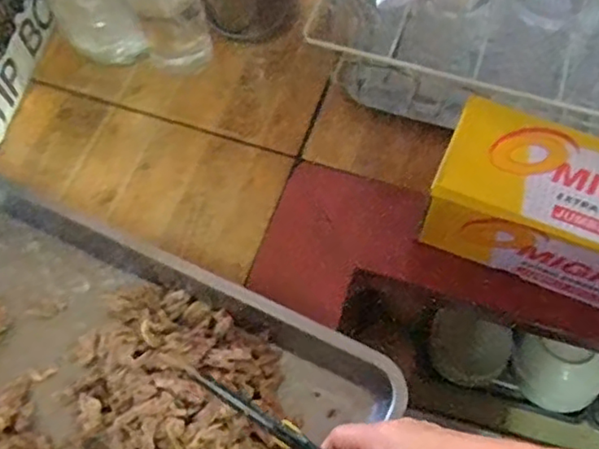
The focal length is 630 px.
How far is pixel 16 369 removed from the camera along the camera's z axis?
57.6 cm

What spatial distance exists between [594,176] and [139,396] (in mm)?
411

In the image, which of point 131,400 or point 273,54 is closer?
point 131,400

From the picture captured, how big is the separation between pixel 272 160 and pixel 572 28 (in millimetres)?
312

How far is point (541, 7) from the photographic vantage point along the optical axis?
530 millimetres

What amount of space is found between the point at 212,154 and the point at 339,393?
0.913 feet

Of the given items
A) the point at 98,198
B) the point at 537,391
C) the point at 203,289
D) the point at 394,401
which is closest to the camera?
the point at 394,401

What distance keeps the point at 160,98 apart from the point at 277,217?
187mm

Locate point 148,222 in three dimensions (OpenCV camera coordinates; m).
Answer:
(-0.144, -0.002, 0.638)

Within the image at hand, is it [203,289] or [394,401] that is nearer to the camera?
[394,401]

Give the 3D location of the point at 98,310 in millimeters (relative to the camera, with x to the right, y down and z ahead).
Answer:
(-176, 77, 589)

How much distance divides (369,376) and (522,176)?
21.3 cm

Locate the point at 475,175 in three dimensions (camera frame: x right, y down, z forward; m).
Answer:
(0.146, -0.041, 0.512)

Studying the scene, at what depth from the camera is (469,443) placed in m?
0.39

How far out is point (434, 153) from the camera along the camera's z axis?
2.131 ft

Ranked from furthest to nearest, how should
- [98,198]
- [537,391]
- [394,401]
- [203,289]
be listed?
[537,391]
[98,198]
[203,289]
[394,401]

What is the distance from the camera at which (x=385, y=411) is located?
0.53m

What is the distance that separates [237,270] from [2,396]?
0.22 meters

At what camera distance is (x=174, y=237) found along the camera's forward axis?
631 mm

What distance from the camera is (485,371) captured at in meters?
1.15

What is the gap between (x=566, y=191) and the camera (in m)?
0.50

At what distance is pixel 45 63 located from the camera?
71.9cm
